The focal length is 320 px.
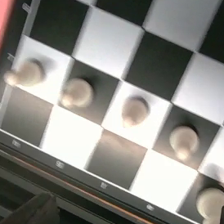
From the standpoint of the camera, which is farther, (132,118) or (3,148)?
(3,148)

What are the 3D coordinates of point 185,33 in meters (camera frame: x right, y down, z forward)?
(0.040, -0.042, 0.170)

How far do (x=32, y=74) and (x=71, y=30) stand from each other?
1.35 inches

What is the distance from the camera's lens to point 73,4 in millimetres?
181

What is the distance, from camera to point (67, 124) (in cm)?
20.2

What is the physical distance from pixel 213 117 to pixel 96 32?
0.08 metres

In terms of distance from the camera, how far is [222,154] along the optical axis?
0.599 ft

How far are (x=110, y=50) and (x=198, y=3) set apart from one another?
55mm

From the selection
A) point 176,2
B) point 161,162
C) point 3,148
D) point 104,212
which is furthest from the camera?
point 104,212

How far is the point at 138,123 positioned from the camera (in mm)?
179

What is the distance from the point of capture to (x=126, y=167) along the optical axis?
0.20m

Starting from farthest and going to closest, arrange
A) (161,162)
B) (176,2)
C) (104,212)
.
(104,212), (161,162), (176,2)

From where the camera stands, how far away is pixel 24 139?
0.695ft

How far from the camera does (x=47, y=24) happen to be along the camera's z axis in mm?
188

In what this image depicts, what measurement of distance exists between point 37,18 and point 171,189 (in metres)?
0.13

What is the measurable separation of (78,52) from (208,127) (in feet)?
0.28

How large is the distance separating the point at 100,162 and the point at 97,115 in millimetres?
30

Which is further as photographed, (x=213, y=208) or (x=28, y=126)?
(x=28, y=126)

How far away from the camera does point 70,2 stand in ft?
0.60

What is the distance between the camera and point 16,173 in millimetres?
267

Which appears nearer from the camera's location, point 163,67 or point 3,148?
point 163,67

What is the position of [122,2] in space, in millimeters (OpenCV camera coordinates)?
(6, -61, 174)

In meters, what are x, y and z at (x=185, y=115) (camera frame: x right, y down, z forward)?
(0.042, 0.002, 0.182)
